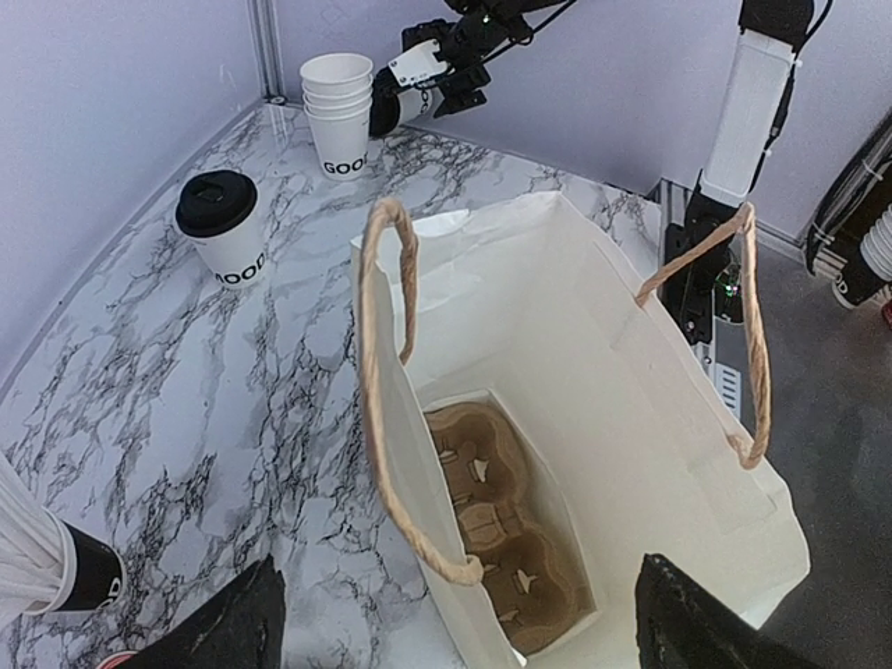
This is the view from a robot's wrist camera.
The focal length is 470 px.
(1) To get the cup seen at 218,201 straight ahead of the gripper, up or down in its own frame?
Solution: It's up in the gripper's frame.
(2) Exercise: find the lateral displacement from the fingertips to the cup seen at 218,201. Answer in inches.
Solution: Should be 9.3 inches to the left.
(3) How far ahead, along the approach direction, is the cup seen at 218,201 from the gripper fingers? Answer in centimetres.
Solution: Around 36.9 centimetres to go.
